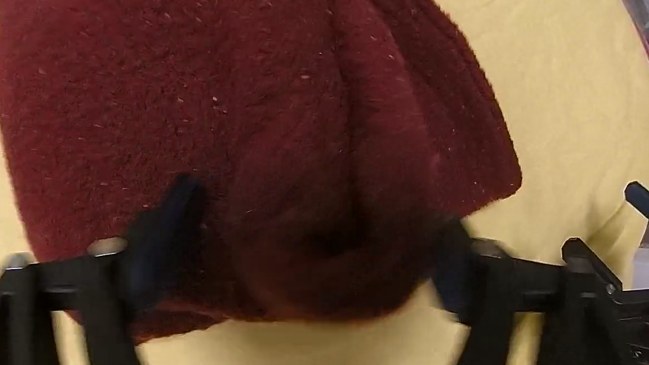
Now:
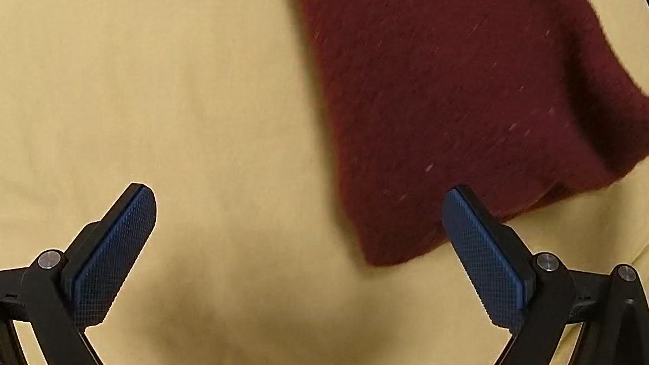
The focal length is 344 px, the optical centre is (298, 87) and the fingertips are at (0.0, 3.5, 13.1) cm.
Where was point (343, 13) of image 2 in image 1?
[11, 125]
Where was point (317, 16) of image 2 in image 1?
[4, 128]
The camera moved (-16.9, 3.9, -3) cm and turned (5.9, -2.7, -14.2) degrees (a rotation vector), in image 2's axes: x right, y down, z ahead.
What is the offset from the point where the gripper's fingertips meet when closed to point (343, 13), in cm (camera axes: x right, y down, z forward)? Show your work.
In image 1: (11, 125)
Lens distortion: too large to triangulate
Depth ≈ 17.4 cm
Right of the camera ≈ 2.3 cm
Down from the camera ≈ -3.9 cm
From the fingertips = (right, down, depth) − fingertips = (2.3, -3.9, 17.4) − (0.0, 3.5, 13.1) = (2.3, -7.4, 4.3) cm
Would the fingertips close on that exact spot? no
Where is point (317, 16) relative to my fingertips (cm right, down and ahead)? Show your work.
In image 1: (4, 128)
Lens distortion: too large to triangulate
Depth ≈ 18.1 cm
Right of the camera = (x − centre x) × depth / focal length = (317 − 298) × 18.1 / 344 = 1.0 cm
Down from the camera = (y − centre y) × depth / focal length = (16 − 87) × 18.1 / 344 = -3.7 cm
From the fingertips = (right, down, depth) − fingertips = (1.0, -3.7, 18.1) − (0.0, 3.5, 13.1) = (1.0, -7.2, 5.0) cm
Would the fingertips close on that exact spot? no
